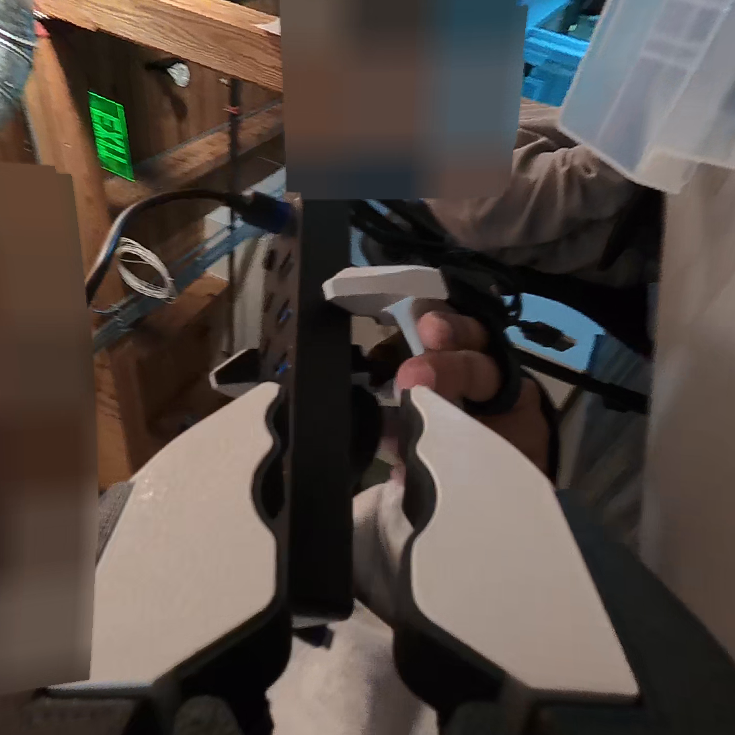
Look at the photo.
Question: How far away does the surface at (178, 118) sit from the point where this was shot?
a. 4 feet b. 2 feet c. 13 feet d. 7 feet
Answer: c.

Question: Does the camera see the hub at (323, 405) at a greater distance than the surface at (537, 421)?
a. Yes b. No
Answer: b.

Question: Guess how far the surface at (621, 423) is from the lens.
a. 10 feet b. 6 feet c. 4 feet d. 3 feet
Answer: a.

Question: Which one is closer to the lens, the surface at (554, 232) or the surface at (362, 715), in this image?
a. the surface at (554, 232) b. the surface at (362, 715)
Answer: b.

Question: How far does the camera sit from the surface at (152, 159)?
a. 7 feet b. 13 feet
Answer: b.

